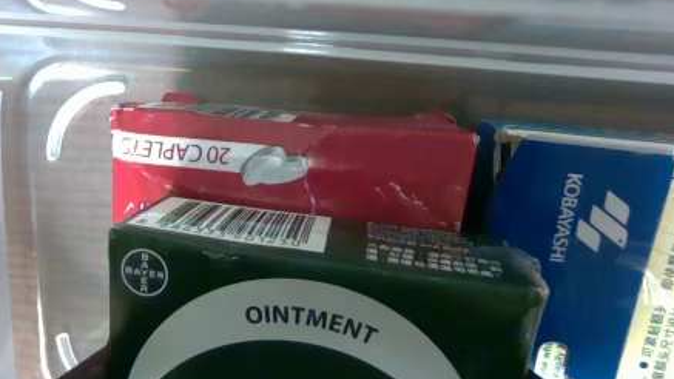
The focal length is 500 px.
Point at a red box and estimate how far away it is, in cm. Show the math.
Pixel: (378, 170)
Opposite edges: (115, 156), (472, 166)
Apparent size = sqrt((472 - 115)**2 + (166 - 156)**2) = 357 px
Actual size ~ 6.7 cm
Depth = focal length * actual size / apparent size = 500 * 6.7 / 357 = 9.4 cm
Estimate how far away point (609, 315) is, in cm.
9.6
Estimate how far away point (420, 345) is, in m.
0.071
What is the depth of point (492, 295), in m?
0.069
